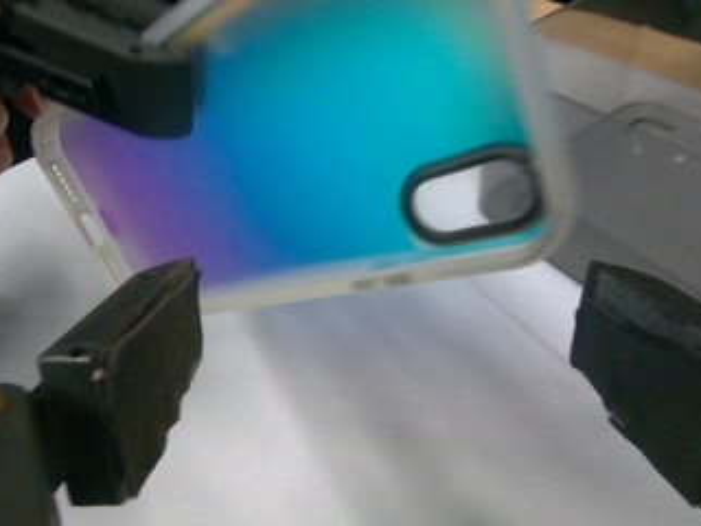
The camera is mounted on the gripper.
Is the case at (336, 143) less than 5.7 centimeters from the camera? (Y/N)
N.
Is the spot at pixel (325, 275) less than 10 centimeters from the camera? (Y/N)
N.
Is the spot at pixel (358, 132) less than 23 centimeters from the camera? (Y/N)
Y.
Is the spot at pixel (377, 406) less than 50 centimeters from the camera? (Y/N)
Y.
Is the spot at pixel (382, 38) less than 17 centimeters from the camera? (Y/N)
Y.
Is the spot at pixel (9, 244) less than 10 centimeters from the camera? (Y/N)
N.
